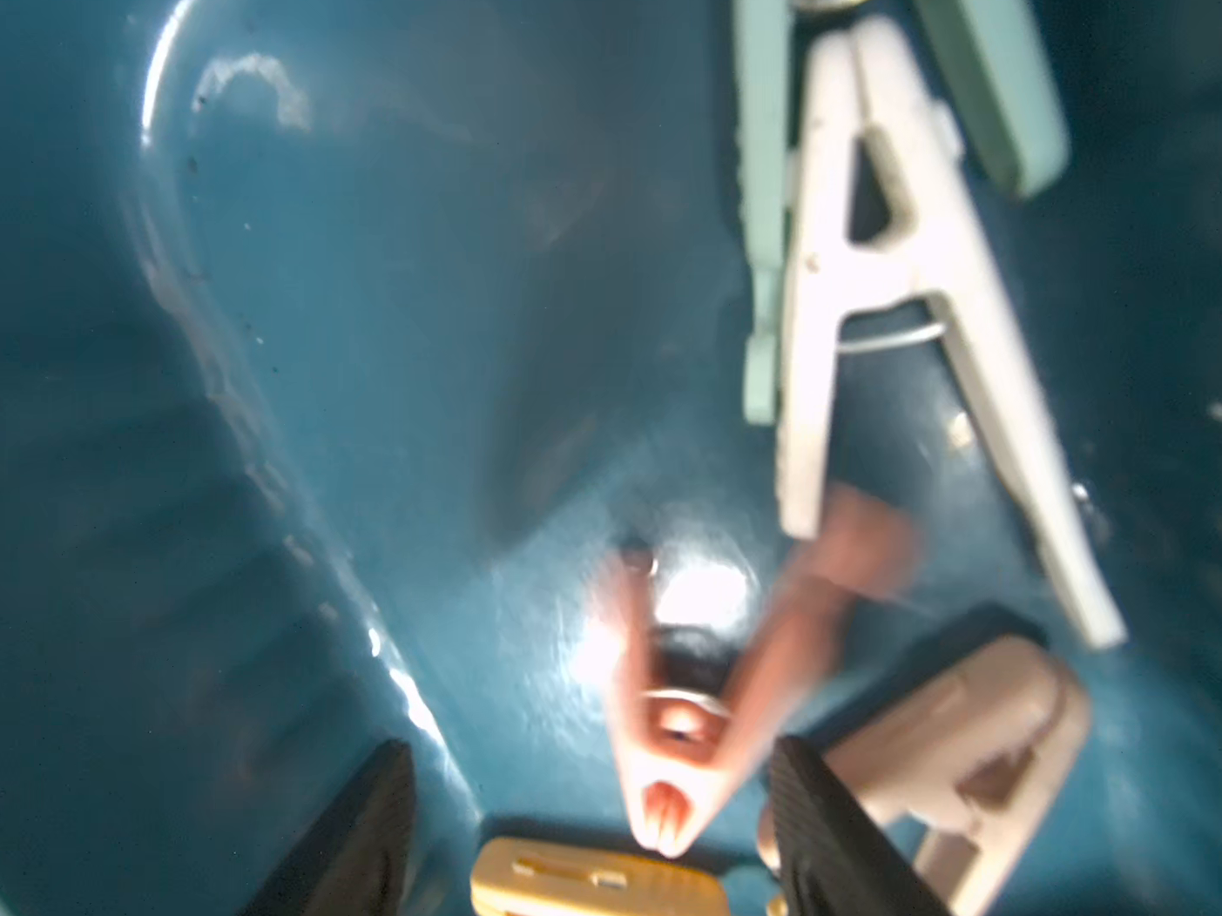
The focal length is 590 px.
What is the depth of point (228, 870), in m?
0.102
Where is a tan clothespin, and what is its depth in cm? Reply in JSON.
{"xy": [968, 757], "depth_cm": 8.7}
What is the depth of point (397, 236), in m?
0.097
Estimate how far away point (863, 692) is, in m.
0.102
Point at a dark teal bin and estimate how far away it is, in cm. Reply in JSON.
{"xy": [259, 314], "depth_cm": 11.0}
